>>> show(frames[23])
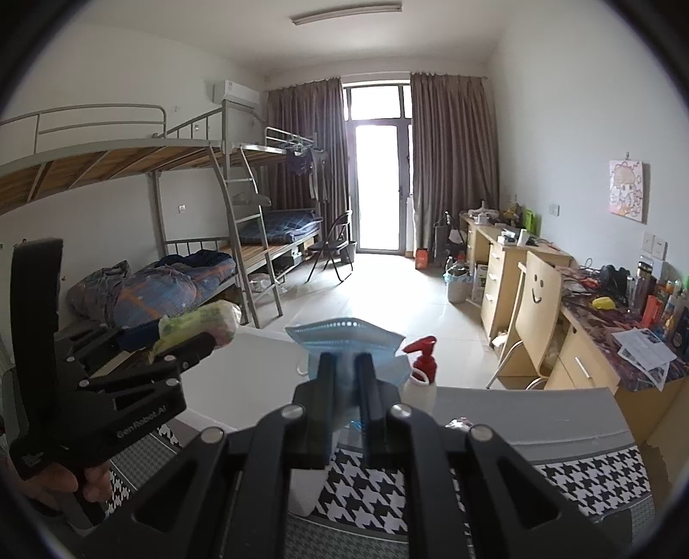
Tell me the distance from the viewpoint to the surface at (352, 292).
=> 269 centimeters.
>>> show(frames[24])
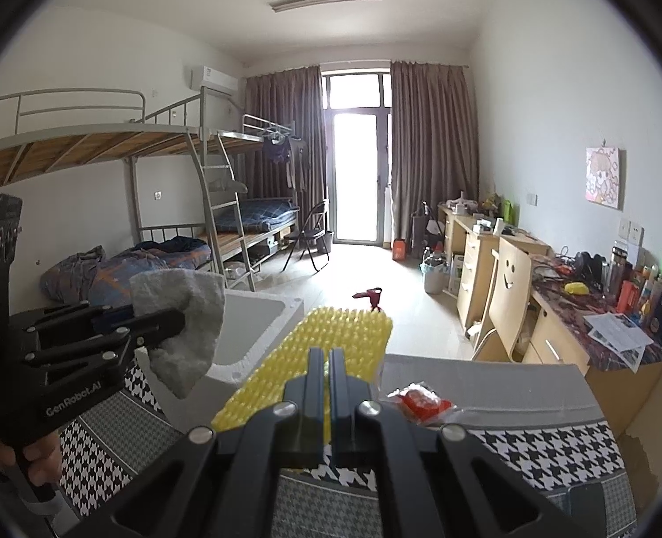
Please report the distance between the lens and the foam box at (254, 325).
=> Approximately 38 centimeters.
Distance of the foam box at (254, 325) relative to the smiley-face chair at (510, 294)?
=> About 103 centimeters, straight-line.
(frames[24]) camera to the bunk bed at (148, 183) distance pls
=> Approximately 221 centimeters.
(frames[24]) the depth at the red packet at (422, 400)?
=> Its depth is about 35 centimeters.
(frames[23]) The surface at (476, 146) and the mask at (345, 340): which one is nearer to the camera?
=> Should be the mask at (345, 340).
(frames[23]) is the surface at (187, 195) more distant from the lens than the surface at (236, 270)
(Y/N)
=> Y
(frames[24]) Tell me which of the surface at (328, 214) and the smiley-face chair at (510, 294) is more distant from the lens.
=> The surface at (328, 214) is further away.
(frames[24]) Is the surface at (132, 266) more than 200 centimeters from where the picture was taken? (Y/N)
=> N
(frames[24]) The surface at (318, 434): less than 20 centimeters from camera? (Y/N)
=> Y
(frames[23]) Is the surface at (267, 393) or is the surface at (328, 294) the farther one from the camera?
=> It would be the surface at (328, 294).
